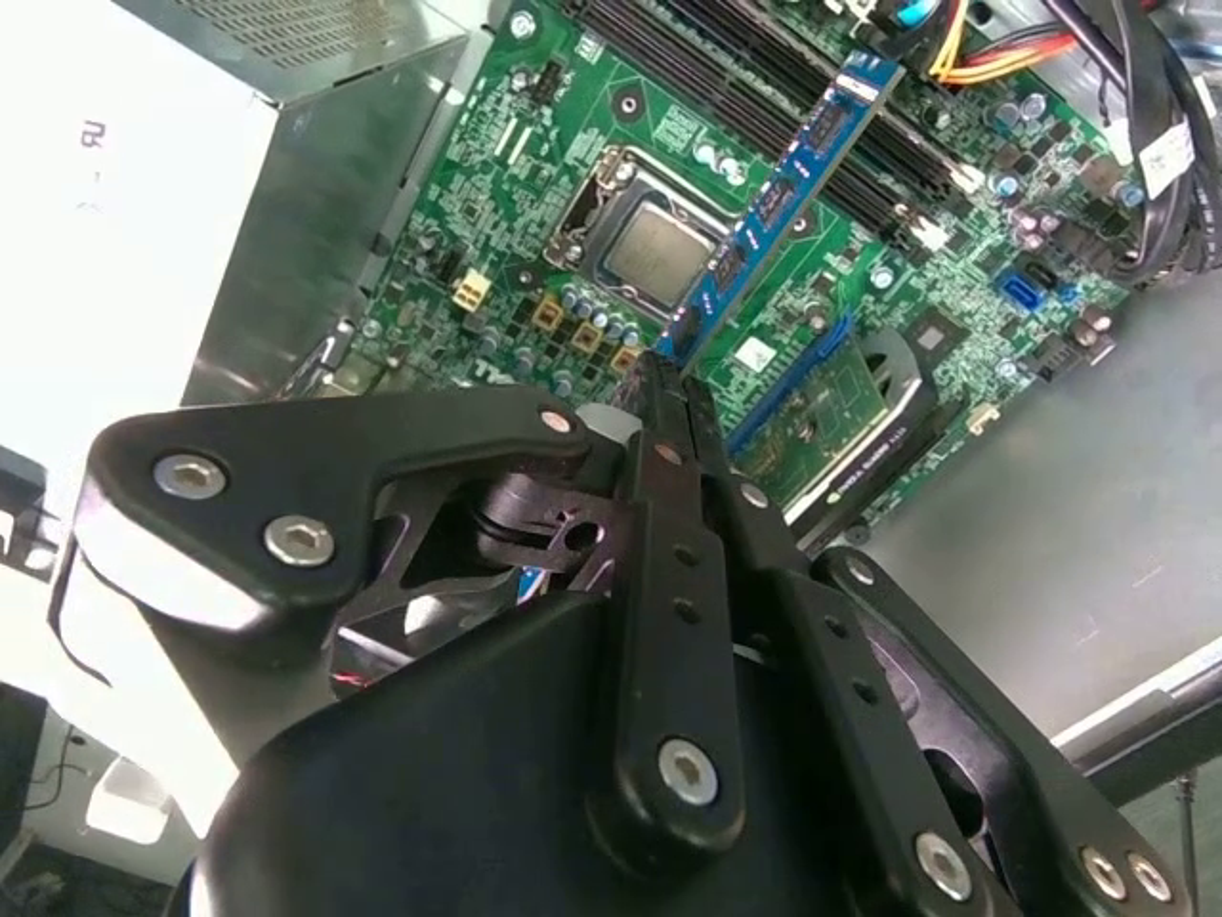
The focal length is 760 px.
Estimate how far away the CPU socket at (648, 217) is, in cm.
28.0
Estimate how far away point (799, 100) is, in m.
0.254
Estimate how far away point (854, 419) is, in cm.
25.0
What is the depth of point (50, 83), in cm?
13.6
